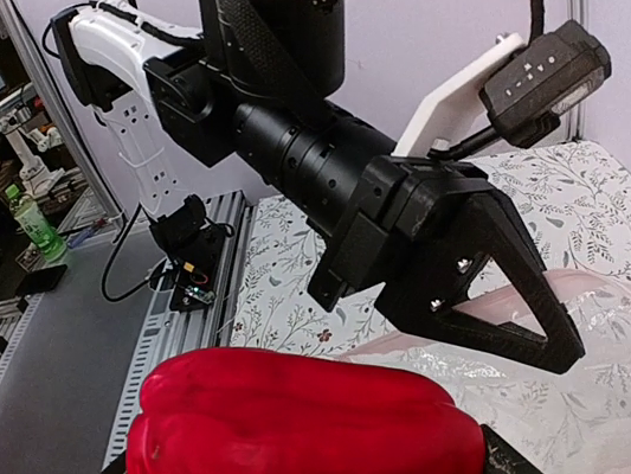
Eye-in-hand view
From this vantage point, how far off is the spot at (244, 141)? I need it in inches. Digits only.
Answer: 8.4
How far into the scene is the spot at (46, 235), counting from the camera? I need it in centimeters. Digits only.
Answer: 80.7
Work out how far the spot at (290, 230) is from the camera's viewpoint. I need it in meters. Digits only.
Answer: 0.690
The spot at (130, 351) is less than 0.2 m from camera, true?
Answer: no
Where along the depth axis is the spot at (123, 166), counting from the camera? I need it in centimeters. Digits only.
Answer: 78.2
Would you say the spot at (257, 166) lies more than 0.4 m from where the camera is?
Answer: no
